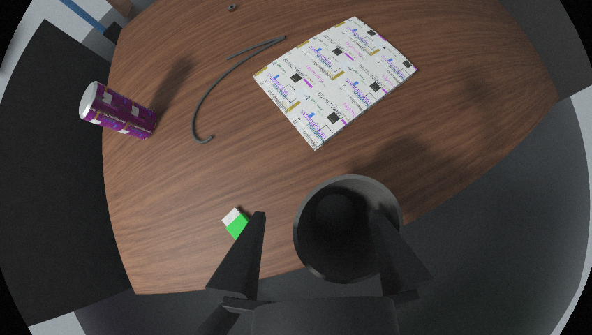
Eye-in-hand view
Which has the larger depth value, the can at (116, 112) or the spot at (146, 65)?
spot at (146, 65)
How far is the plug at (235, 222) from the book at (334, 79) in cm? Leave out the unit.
21.2
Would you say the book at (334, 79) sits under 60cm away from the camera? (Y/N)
Y
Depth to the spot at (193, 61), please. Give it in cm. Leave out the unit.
26.8
